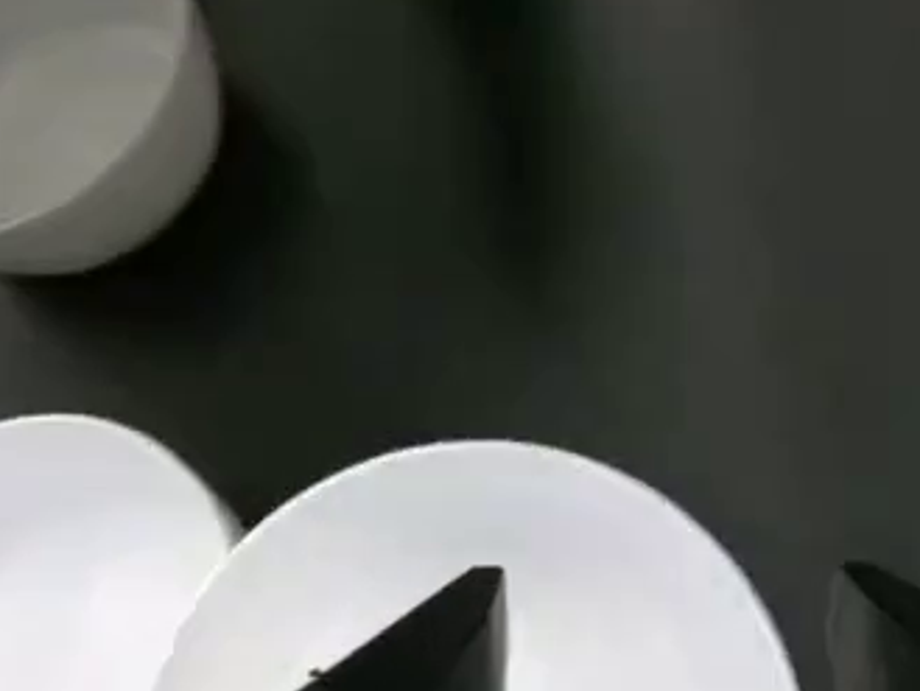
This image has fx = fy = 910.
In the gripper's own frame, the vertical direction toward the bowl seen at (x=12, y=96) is up.
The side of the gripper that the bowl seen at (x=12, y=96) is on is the left.
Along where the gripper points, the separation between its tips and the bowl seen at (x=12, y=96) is 35.0 centimetres.
